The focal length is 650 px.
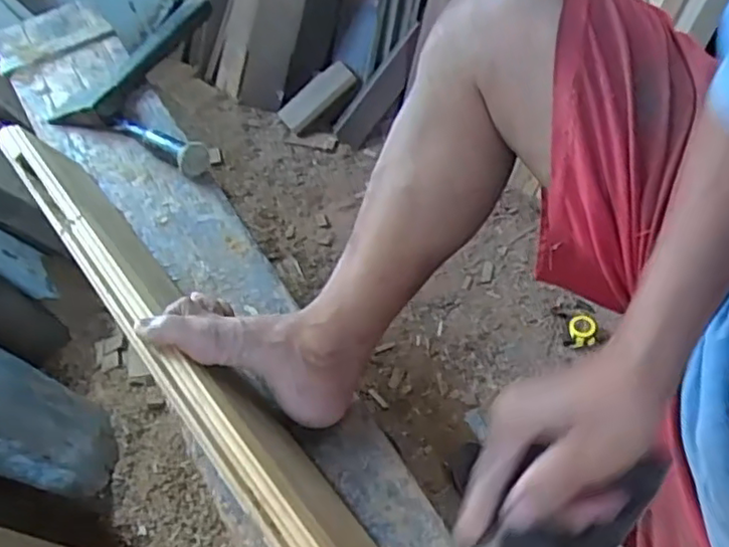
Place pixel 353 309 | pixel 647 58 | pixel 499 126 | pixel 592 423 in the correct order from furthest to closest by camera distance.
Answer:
pixel 353 309 > pixel 499 126 > pixel 647 58 > pixel 592 423

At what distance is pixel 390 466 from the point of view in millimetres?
652

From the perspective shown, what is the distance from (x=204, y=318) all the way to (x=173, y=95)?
1200 millimetres

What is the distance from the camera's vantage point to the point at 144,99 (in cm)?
97.9

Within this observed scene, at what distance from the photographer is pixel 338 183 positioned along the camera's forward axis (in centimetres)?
164.4

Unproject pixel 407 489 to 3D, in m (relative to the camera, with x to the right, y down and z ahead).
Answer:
(0.043, 0.211, 0.636)

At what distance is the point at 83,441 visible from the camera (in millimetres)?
1150

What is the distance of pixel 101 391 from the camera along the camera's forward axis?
4.199ft

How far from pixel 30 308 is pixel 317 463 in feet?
2.98

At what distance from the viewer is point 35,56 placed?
3.453 ft

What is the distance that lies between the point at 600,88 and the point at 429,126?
145 millimetres

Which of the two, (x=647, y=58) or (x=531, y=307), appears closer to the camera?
(x=647, y=58)

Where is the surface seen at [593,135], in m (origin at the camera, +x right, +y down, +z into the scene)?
(0.174, -0.105, 0.484)

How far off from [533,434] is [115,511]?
3.185 feet

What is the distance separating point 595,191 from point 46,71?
888 millimetres

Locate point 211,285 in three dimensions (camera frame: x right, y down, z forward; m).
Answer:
(-0.183, 0.014, 0.798)

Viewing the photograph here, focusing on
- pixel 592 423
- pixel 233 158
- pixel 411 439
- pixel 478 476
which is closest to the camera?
pixel 592 423

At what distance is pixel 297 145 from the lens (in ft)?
5.53

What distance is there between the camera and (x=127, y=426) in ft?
4.01

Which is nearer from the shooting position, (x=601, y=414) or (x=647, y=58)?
(x=601, y=414)

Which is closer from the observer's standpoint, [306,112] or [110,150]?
[110,150]

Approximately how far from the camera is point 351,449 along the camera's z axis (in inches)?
26.23

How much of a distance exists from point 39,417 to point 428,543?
729 mm
